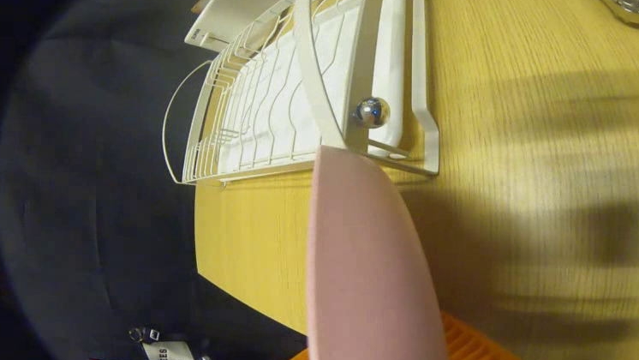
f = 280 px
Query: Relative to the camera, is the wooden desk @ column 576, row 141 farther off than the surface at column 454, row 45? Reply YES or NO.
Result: NO
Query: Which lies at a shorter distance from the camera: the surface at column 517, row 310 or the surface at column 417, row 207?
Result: the surface at column 517, row 310
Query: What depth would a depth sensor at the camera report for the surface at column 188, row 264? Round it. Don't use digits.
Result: eighty-eight centimetres
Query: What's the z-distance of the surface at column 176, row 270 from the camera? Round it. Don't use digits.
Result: eighty-five centimetres
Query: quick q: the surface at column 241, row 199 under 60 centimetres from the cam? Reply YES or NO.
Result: YES
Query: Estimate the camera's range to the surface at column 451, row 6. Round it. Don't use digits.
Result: twenty centimetres
